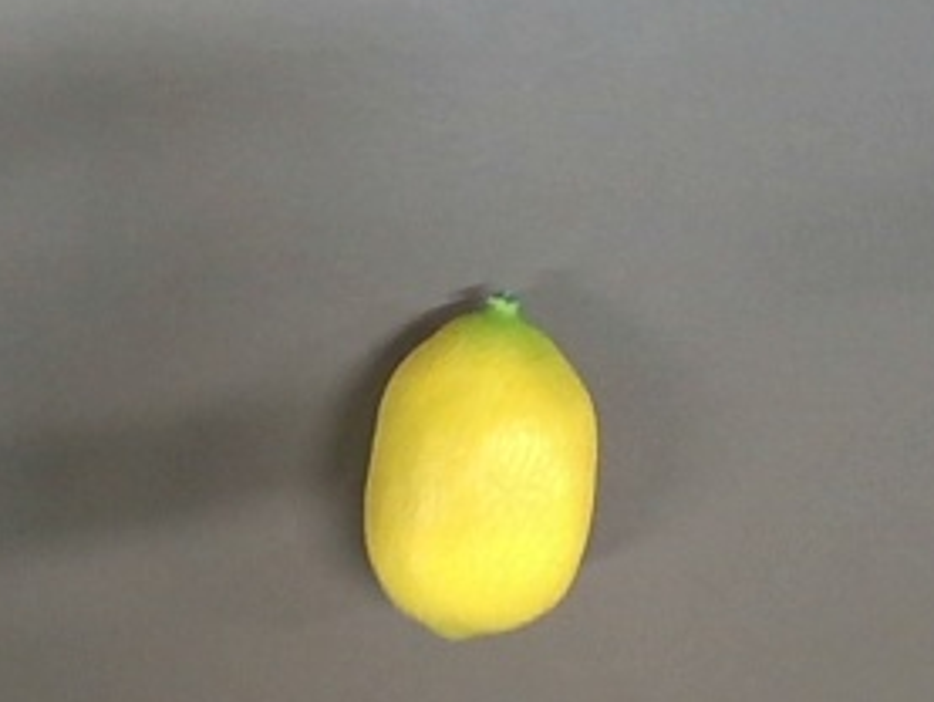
1. Along its longest axis, how long is the lemon at [477, 518] (centimeters)?
Around 8.6 centimeters long.
2. will need to grip the lemon at [477, 518], how wide is it
Give it in centimeters.
That'd be about 5.8 centimeters.
